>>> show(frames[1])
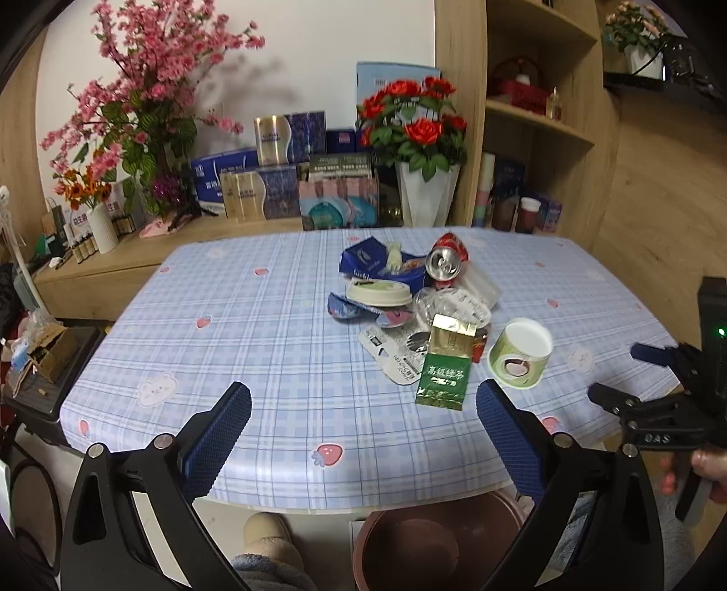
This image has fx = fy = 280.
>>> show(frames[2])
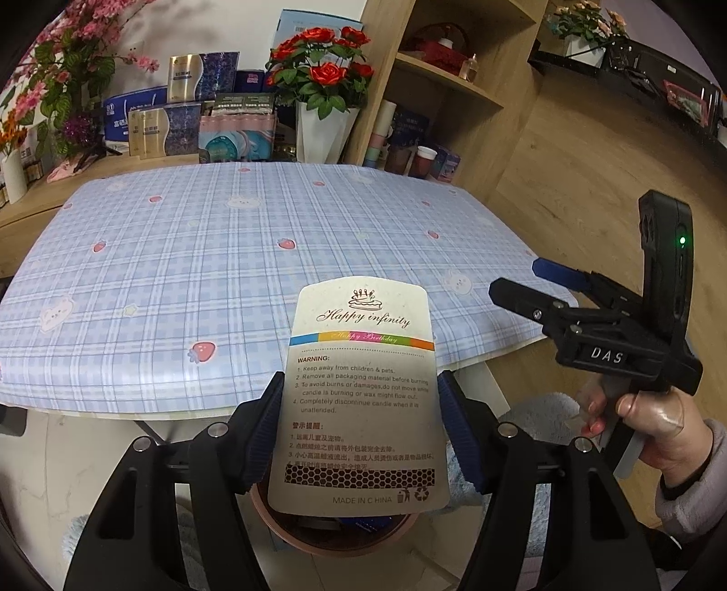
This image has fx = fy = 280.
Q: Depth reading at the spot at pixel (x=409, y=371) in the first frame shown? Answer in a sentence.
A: The spot at pixel (x=409, y=371) in the first frame shown has a depth from the camera of 32.8 centimeters.
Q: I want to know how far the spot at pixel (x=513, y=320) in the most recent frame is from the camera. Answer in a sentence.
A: The camera depth at the spot at pixel (x=513, y=320) in the most recent frame is 41.9 centimeters.
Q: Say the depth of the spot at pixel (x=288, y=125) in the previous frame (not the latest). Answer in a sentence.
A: The spot at pixel (x=288, y=125) in the previous frame (not the latest) appears at a camera distance of 68.4 centimeters.
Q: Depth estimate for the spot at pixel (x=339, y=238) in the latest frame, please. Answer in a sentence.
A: Along the camera's viewing axis, the spot at pixel (x=339, y=238) in the latest frame is 44.4 centimeters out.
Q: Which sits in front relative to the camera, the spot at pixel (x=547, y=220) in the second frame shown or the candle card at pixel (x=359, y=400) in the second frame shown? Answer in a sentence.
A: Looking at the spot at pixel (x=547, y=220) in the second frame shown and the candle card at pixel (x=359, y=400) in the second frame shown, the camera sits closer to the candle card at pixel (x=359, y=400) in the second frame shown.
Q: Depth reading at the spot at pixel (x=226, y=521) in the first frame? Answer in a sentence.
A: The camera depth at the spot at pixel (x=226, y=521) in the first frame is 49.7 centimeters.
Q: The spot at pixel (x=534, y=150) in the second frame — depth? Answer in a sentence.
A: The range from the camera to the spot at pixel (x=534, y=150) in the second frame is 70.5 centimeters.
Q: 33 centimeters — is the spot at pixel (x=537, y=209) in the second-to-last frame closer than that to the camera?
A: no
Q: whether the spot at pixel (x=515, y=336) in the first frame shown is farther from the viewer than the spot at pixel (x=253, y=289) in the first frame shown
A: no
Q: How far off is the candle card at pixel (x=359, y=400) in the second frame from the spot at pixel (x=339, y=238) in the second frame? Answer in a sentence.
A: From the spot at pixel (x=339, y=238) in the second frame to the candle card at pixel (x=359, y=400) in the second frame it is 37.1 centimeters.
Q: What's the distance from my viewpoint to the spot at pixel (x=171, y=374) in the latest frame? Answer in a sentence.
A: Along the camera's viewing axis, the spot at pixel (x=171, y=374) in the latest frame is 22.0 centimeters out.
